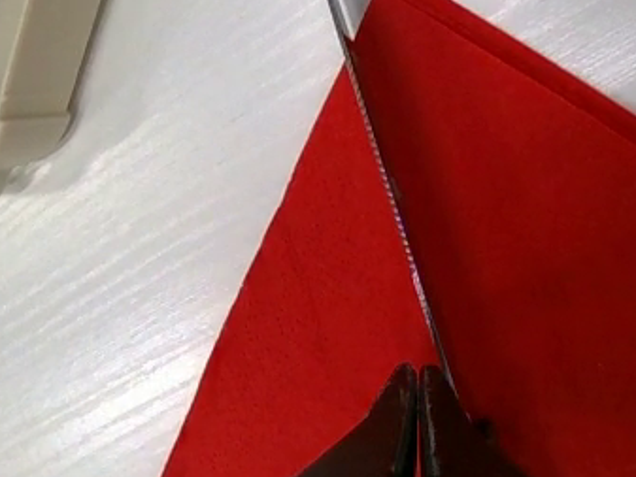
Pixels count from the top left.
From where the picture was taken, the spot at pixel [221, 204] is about 17.2 centimeters away.
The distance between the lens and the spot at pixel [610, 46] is 12.6 centimeters.
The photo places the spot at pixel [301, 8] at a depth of 15.2 centimeters.
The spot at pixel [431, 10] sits 14.0 centimeters from the camera.
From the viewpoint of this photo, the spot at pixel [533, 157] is 13.6 centimeters away.
